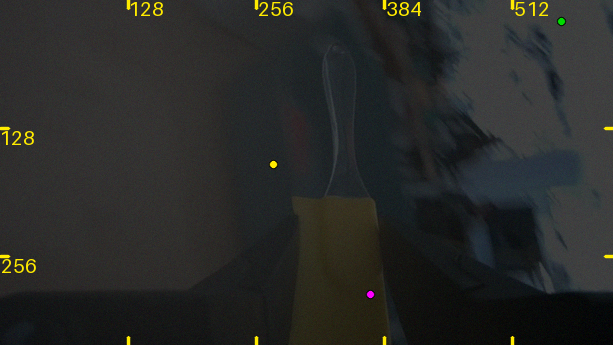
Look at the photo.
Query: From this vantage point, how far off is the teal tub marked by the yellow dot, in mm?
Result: approximately 159mm
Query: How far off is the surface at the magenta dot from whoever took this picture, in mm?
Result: approximately 93mm
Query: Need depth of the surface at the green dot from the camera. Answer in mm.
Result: approximately 2450mm
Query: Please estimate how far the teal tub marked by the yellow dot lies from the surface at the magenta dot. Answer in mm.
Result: approximately 86mm
